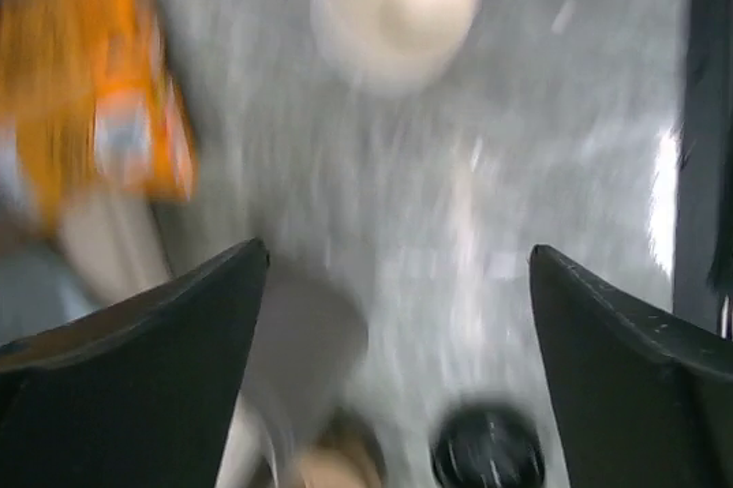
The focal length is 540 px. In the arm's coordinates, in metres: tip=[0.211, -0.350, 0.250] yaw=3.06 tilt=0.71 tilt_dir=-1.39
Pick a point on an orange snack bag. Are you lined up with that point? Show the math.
Orange snack bag: pixel (83, 112)
Going straight down, the gripper lands at: (486, 151)
Offset right in the picture ≈ -0.270 m
Offset up in the picture ≈ 0.027 m
Picture right, in the arm's axes = (cos(yaw), sin(yaw)) = (cos(3.06), sin(3.06)) = (-0.997, 0.082)
Picture up, in the arm's axes = (-sin(yaw), cos(yaw)) = (-0.082, -0.997)
Move = offset right * picture right + offset up * picture up = -0.270 * (-0.997, 0.082) + 0.027 * (-0.082, -0.997) = (0.267, -0.049) m
Target = tip + move = (0.211, -0.350) + (0.267, -0.049) = (0.478, -0.399) m
Distance to move = sqrt(0.267^2 + (-0.049)^2) = 0.271 m
Lined up (within 0.02 m)? 0.271 >= 0.02, so no
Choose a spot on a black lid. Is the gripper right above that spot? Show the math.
Black lid: pixel (487, 457)
Going straight down, the gripper lands at: (486, 151)
Offset right in the picture ≈ 0.009 m
Offset up in the picture ≈ -0.243 m
Picture right, in the arm's axes = (cos(yaw), sin(yaw)) = (cos(3.06), sin(3.06)) = (-0.997, 0.082)
Picture up, in the arm's axes = (-sin(yaw), cos(yaw)) = (-0.082, -0.997)
Move = offset right * picture right + offset up * picture up = 0.009 * (-0.997, 0.082) + (-0.243) * (-0.082, -0.997) = (0.011, 0.243) m
Target = tip + move = (0.211, -0.350) + (0.011, 0.243) = (0.222, -0.107) m
Distance to move = sqrt(0.011^2 + 0.243^2) = 0.243 m
Lined up (within 0.02 m)? 0.243 >= 0.02, so no
